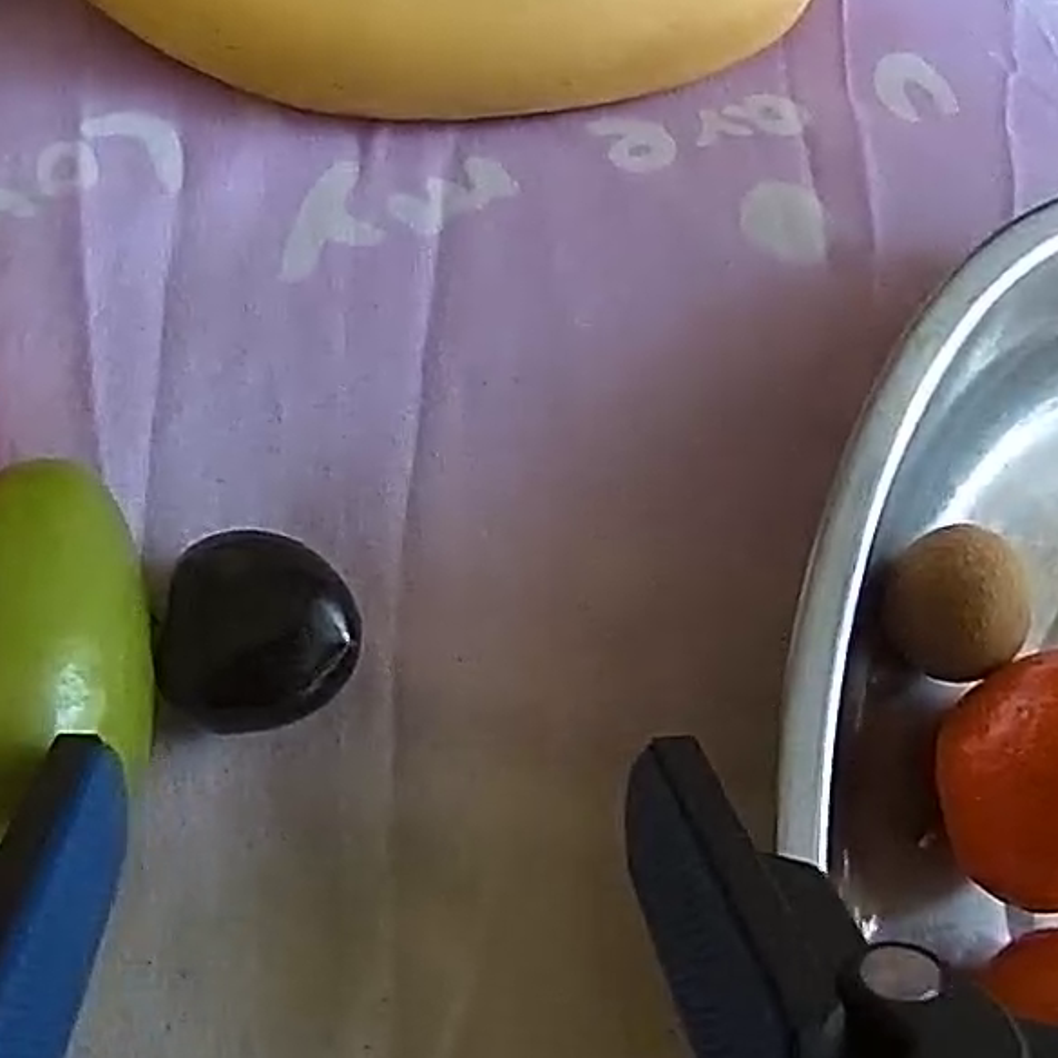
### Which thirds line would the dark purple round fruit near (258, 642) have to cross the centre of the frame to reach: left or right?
Right.

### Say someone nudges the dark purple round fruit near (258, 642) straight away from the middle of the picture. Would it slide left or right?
Left.

